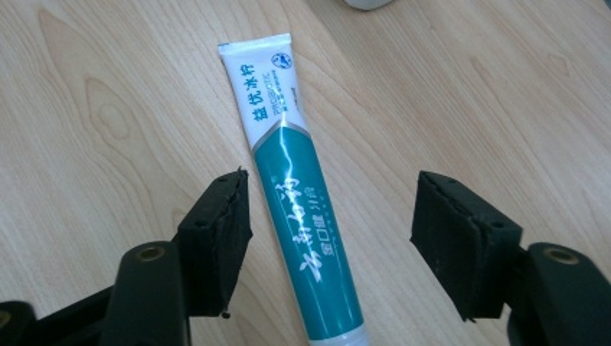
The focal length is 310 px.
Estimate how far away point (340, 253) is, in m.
0.160
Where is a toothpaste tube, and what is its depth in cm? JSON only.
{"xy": [260, 61], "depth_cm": 18.9}
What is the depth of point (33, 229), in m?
0.166
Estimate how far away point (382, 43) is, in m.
0.217
